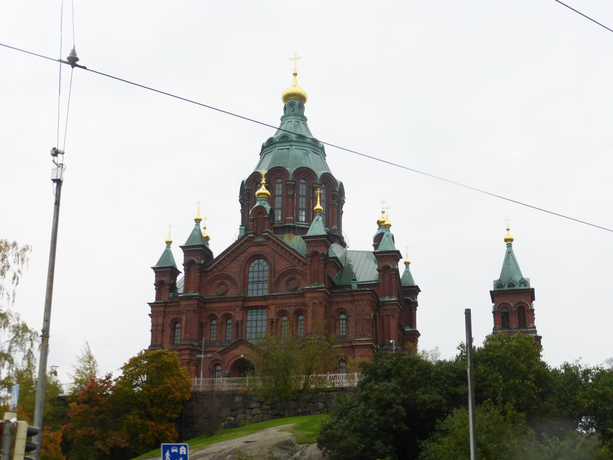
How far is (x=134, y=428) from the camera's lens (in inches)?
1660

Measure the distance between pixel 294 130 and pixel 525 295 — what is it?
986 inches

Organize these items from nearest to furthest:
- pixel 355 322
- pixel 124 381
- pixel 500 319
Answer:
pixel 124 381, pixel 355 322, pixel 500 319

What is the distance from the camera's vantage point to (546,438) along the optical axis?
30.3 metres

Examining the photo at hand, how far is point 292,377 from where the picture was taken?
149 ft

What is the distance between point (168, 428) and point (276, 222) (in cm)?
2519

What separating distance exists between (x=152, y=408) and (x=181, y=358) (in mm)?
11937

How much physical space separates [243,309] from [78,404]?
17.6 m

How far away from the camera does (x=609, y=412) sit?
32531 mm

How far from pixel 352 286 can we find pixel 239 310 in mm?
8512

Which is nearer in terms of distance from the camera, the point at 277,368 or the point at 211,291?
the point at 277,368

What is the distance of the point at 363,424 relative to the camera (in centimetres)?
3475

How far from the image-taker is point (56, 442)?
3869cm

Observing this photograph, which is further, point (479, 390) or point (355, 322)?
point (355, 322)

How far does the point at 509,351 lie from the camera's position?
3694cm

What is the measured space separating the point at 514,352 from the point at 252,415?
650 inches

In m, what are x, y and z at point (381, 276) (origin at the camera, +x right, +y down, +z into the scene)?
(5.73, 3.56, 59.69)

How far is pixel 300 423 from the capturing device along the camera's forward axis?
40250 mm

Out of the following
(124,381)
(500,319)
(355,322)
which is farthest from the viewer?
(500,319)

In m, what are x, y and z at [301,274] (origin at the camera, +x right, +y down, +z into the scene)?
(-0.34, 3.27, 57.28)

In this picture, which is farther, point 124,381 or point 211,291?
point 211,291

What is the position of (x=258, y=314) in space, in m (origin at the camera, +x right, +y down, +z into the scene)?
(-3.55, 6.24, 57.94)

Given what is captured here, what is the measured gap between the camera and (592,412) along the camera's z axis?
33.2 meters
